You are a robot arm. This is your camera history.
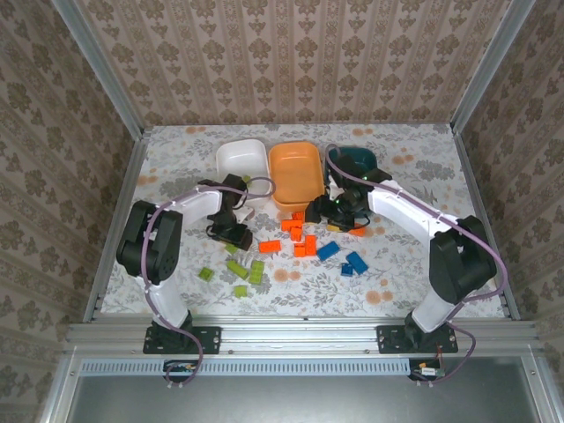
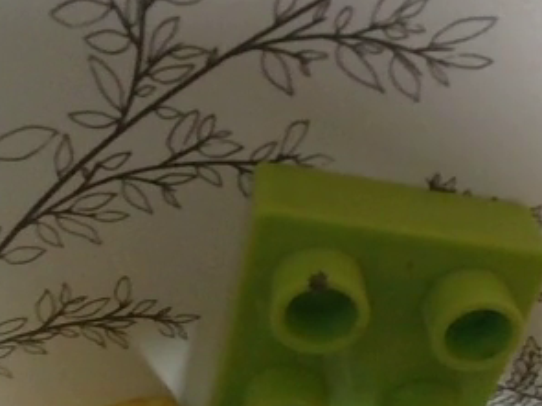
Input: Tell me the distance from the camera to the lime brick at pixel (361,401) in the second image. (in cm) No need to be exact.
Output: 8 cm
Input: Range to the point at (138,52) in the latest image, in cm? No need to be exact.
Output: 7 cm
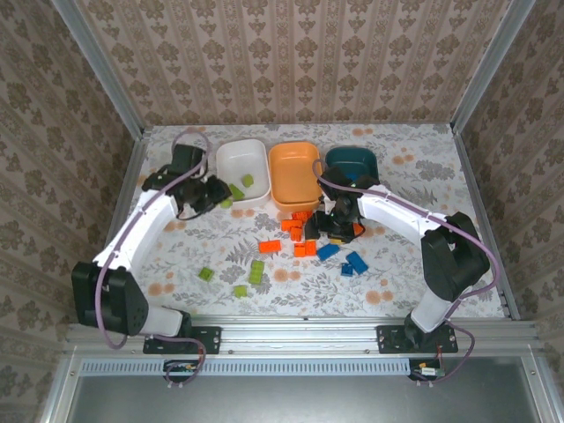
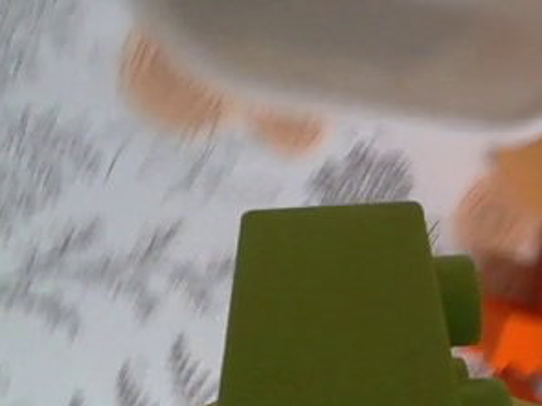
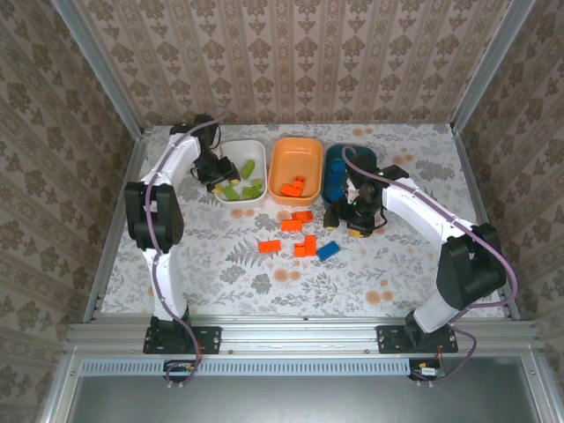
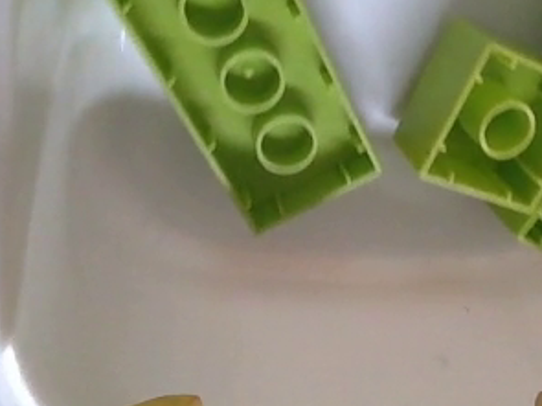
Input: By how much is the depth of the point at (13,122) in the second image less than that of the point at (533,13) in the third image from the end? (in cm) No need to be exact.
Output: 16 cm
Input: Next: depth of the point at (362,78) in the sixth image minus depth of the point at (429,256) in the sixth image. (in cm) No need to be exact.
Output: -3 cm
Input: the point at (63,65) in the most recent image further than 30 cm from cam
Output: nope
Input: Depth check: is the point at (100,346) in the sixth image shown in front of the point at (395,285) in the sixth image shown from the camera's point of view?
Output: yep
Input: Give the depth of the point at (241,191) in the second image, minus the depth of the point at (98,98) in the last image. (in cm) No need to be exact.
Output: -7 cm
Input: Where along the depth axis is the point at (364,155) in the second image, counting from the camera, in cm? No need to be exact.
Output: 8 cm
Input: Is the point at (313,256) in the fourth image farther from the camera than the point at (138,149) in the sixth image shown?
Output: nope
